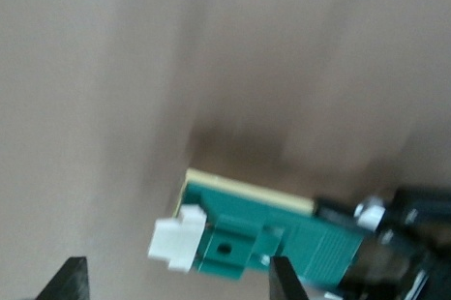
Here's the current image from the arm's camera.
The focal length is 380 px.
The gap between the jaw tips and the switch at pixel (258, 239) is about 8 centimetres.
